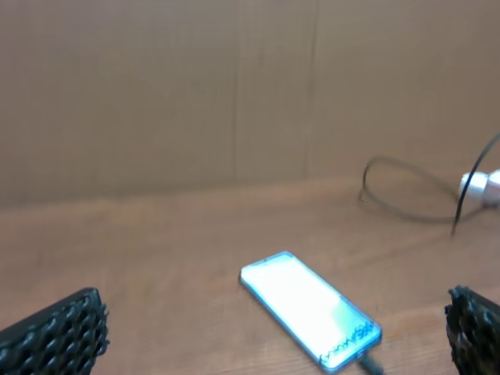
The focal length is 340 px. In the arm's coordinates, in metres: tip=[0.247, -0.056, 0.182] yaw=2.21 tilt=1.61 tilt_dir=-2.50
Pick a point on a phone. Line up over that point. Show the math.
Phone: at (332, 329)
Where the gripper would land: below the picture
Error right in the picture ≈ 0.071 m
Error up in the picture ≈ 0.169 m
Picture right, in the arm's axes = (cos(yaw), sin(yaw)) = (cos(2.21), sin(2.21)) = (-0.597, 0.803)
Picture up, in the arm's axes = (-sin(yaw), cos(yaw)) = (-0.803, -0.597)
Move = error right × picture right + error up × picture up = 0.071 × (-0.597, 0.803) + 0.169 × (-0.803, -0.597) = (-0.178, -0.044) m
New position = tip + move = (0.247, -0.056) + (-0.178, -0.044) = (0.069, -0.100) m
Distance to move = √((-0.178)² + (-0.044)²) = 0.183 m
Lined up already (within 0.02 m)? 0.183 ≥ 0.02, so no
